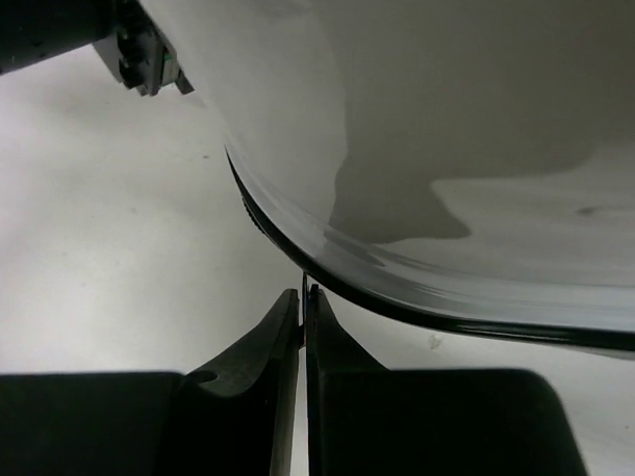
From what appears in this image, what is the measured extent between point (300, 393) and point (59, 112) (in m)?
0.308

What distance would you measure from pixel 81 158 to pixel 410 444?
29.4 centimetres

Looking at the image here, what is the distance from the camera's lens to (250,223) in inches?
9.50

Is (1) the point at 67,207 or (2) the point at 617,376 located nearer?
(2) the point at 617,376

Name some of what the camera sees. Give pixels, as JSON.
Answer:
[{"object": "white shell", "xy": [454, 121]}]

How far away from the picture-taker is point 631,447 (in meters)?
0.191

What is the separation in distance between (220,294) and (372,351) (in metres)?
0.090

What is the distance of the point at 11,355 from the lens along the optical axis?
24.4 cm

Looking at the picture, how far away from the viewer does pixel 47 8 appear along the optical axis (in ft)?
0.449

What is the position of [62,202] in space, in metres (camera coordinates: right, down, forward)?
(-0.163, -0.023, 0.262)

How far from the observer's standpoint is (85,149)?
268 mm

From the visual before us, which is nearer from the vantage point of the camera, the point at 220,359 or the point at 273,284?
the point at 220,359

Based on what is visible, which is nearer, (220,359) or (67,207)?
(220,359)

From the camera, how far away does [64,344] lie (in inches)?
9.49

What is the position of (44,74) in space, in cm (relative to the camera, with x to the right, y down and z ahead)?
(-19.1, -11.5, 28.5)

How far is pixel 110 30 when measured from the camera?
160 mm

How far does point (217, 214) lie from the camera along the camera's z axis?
0.245 metres

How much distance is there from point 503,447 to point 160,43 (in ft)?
0.572
